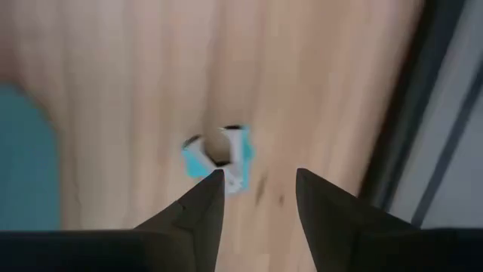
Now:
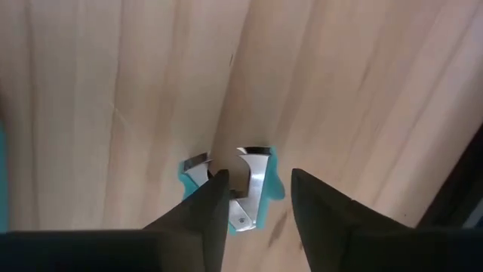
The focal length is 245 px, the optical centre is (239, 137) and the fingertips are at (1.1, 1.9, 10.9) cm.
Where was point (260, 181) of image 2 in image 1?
[239, 149]
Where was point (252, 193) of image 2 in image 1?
[235, 160]
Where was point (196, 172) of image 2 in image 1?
[193, 147]
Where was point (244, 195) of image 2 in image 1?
[230, 162]
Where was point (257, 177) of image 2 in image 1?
[237, 147]
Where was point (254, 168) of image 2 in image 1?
[233, 140]
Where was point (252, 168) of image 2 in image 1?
[231, 140]
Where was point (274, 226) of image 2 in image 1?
[257, 188]
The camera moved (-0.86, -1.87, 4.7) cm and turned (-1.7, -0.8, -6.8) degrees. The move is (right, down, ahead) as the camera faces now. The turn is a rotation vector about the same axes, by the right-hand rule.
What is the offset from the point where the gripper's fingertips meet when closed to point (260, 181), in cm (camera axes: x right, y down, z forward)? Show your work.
In image 1: (239, 149)
Lens distortion: small
Without the rotation = (239, 149) rotated by (1.7, 0.8, 6.8) degrees = (241, 142)
Disparity in y = 142 - 181 = -39 px
Pixels from centre = 142 - 137 = 5 px
Depth = (focal length · move down - pixels from centre · move ahead) / disparity = (245 · (-1.87) - 5 · 4.7) / (-39) = (-458.15 - 23.5) / (-39) = -481.65 / (-39) = 12.3 cm
Right of the camera = (x - centre x) · depth / focal length = (260 - 239) · 12.3 / 245 = 1.1 cm
Down from the camera = (y - centre y) · depth / focal length = (181 - 137) · 12.3 / 245 = 2.2 cm
Offset = (right, down, depth) - fingertips = (1.1, 2.2, 12.3) - (1.1, 1.9, 10.9) = (0.0, 0.3, 1.4) cm
Between the fingers? maybe
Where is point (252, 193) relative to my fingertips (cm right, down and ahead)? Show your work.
In image 1: (235, 160)
Lens distortion: small
Without the rotation = (235, 160) rotated by (1.7, 0.8, 6.8) degrees = (236, 152)
Disparity in y = 152 - 193 = -41 px
Pixels from centre = 152 - 137 = 15 px
Depth = (focal length · move down - pixels from centre · move ahead) / disparity = (245 · (-1.87) - 15 · 4.7) / (-41) = (-458.15 - 70.5) / (-41) = -528.65 / (-41) = 12.9 cm
Right of the camera = (x - centre x) · depth / focal length = (252 - 239) · 12.9 / 245 = 0.7 cm
Down from the camera = (y - centre y) · depth / focal length = (193 - 137) · 12.9 / 245 = 2.9 cm
Offset = (right, down, depth) - fingertips = (0.7, 2.9, 12.9) - (1.1, 1.9, 10.9) = (-0.4, 1.0, 2.0) cm
Between the fingers? maybe
